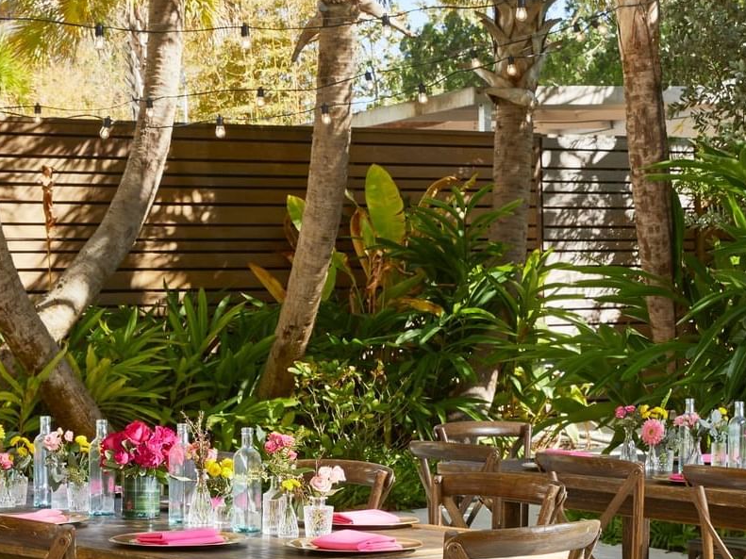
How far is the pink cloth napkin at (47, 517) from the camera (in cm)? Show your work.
Endpoints: (16, 515), (73, 521)
Physical span ≈ 15.6 cm
Span in pixels = √((73 − 16)² + (521 − 515)²) = 57 px
Focal length ≈ 1680 px
Depth = focal length × physical span ÷ span in pixels = 1680 × 15.6 ÷ 57 = 459.8 cm
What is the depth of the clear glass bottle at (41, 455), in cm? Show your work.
Endpoints: (42, 415), (40, 508)
Physical span ≈ 26.9 cm
Span in pixels = √((42 − 40)² + (508 − 415)²) = 93 px
Depth = focal length × physical span ÷ span in pixels = 1680 × 26.9 ÷ 93 = 485.9 cm
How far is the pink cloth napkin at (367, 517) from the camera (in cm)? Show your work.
Endpoints: (332, 519), (411, 519)
Physical span ≈ 21.2 cm
Span in pixels = 411 − 332 = 79 px
Depth = focal length × physical span ÷ span in pixels = 1680 × 21.2 ÷ 79 = 450.8 cm
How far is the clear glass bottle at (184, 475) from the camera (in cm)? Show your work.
Endpoints: (182, 422), (182, 527)
Physical span ≈ 28.1 cm
Span in pixels = 527 − 422 = 105 px
Depth = focal length × physical span ÷ span in pixels = 1680 × 28.1 ÷ 105 = 449.6 cm
